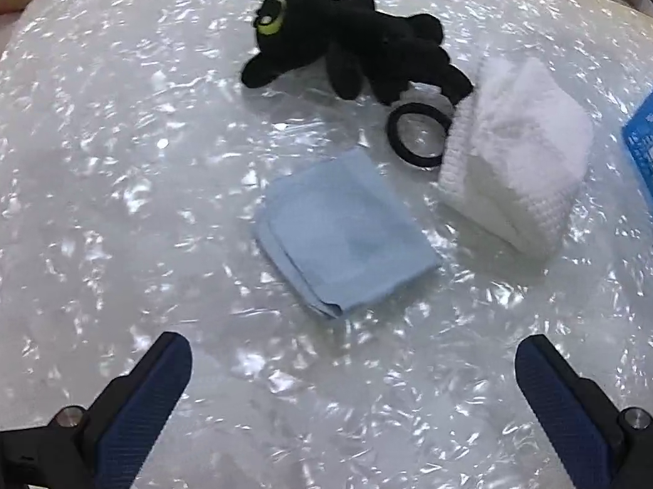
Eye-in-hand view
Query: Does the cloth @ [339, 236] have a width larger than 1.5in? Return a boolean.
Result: True
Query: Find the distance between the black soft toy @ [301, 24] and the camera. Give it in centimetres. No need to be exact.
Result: Roughly 20cm from the viewpoint.
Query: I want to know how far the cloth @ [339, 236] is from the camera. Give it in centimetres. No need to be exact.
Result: The depth is 20cm.
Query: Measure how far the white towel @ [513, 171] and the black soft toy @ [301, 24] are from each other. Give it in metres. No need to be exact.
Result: My estimate is 0.14m.
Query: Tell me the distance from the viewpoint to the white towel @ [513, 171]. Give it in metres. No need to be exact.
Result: Estimated at 0.19m.
